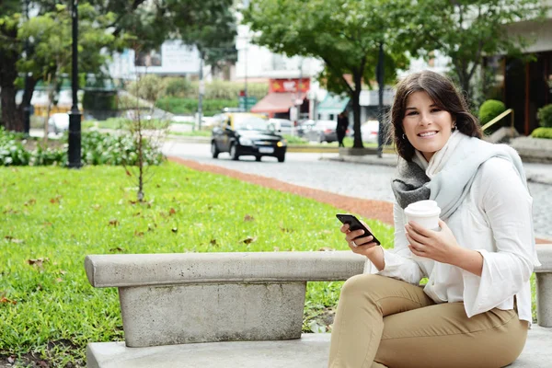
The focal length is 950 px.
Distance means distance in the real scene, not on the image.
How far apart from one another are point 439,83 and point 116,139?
18254mm

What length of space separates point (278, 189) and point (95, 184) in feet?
8.80

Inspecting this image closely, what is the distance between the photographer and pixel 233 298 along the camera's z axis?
164 inches

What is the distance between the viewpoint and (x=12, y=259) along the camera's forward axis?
6.59m

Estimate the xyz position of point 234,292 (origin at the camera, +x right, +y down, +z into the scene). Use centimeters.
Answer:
(-18, 47, 417)

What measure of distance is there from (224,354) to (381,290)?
93cm

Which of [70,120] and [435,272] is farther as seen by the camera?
[70,120]

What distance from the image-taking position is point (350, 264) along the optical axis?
13.9 feet

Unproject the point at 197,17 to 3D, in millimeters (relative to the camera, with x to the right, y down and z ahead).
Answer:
(-2798, -5906, 33906)

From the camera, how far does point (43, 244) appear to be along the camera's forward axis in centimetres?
734

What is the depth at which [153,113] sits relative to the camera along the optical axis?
543 inches

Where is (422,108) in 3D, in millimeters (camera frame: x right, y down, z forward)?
(519, -268, 3371)

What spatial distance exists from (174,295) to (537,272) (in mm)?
1648

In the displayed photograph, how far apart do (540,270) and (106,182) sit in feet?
34.9

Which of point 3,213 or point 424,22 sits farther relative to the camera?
point 424,22

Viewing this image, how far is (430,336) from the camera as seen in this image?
329cm

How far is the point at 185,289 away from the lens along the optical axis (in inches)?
161

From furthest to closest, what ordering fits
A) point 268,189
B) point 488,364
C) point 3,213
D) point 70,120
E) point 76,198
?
point 70,120, point 268,189, point 76,198, point 3,213, point 488,364

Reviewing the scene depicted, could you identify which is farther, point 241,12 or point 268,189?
point 241,12

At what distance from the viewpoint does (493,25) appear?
25.4 metres

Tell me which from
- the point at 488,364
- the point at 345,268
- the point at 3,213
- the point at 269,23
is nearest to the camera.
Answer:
the point at 488,364

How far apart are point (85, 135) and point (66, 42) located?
18.6ft

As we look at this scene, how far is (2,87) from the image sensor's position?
105 ft
